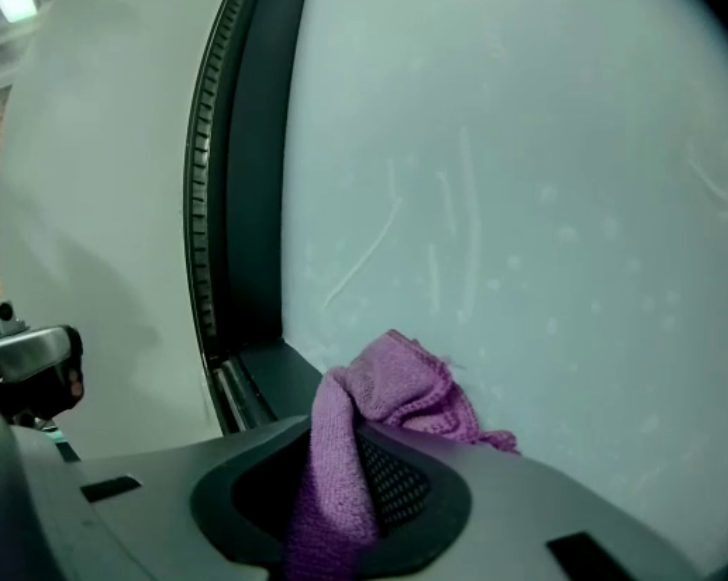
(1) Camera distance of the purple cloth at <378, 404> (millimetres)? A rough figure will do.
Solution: approximately 97 millimetres
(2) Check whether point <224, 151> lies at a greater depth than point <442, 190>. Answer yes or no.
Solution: yes
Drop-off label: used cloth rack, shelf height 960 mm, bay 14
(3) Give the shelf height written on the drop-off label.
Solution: 960 mm
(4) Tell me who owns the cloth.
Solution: Can't tell from the photo
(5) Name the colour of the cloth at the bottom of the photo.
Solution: Purple
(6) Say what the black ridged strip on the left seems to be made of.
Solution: It seems to be made of rubber or plastic.
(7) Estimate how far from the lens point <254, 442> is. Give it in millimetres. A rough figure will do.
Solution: approximately 62 millimetres
